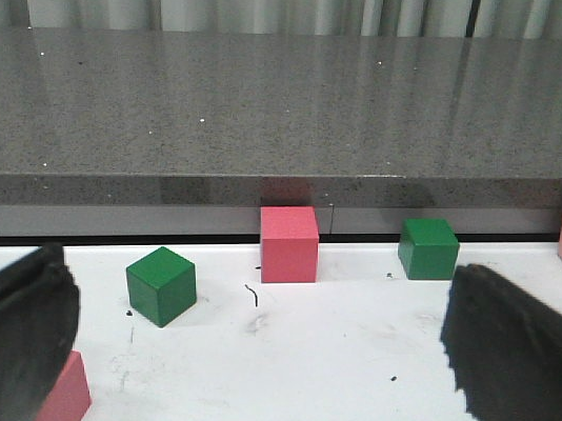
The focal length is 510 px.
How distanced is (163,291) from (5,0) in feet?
2.98

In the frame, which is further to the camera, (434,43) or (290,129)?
(434,43)

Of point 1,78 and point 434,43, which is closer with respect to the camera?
point 1,78

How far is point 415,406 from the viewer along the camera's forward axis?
0.45 m

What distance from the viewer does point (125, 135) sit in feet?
2.11

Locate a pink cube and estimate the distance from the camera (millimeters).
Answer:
[289,242], 533 millimeters

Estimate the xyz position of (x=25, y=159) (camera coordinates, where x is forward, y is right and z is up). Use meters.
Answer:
(0.580, -0.288, 0.058)

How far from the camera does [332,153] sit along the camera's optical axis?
2.039ft

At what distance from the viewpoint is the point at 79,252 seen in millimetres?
596

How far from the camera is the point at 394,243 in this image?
24.79 inches

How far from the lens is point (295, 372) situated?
0.47 meters

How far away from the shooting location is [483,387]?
9.2 cm

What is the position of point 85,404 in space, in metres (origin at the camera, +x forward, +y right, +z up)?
(0.426, -0.156, -0.154)

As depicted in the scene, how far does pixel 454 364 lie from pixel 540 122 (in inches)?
28.30

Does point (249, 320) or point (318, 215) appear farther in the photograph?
point (318, 215)

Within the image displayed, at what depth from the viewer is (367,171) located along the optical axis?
58.7 centimetres

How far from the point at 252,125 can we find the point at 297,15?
21.24 inches

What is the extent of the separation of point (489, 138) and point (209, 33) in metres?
0.66
